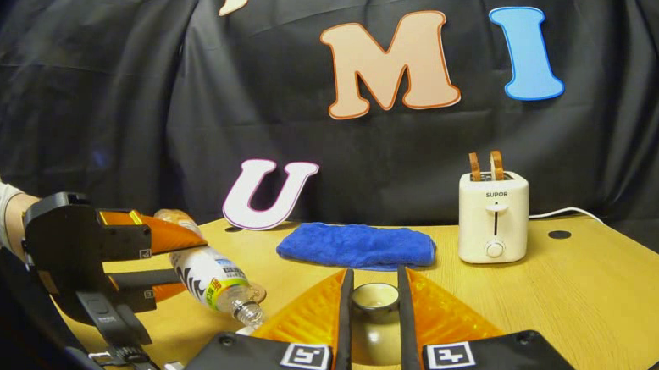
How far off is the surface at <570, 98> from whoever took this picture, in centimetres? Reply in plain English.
From the viewpoint of this photo, the surface at <570, 98> is 45.0 cm away.
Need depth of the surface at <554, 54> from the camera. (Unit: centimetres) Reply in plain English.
Along the camera's viewing axis, the surface at <554, 54> is 44.3 cm out.
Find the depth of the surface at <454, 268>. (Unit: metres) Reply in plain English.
Seen from the camera, the surface at <454, 268> lies at a depth of 0.441 m.
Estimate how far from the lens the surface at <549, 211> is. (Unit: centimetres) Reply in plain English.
The surface at <549, 211> has a depth from the camera of 55.0 cm.
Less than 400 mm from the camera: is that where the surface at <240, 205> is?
No
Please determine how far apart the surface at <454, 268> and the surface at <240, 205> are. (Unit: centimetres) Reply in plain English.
Measured point to point, the surface at <454, 268> and the surface at <240, 205> are 69.1 cm apart.
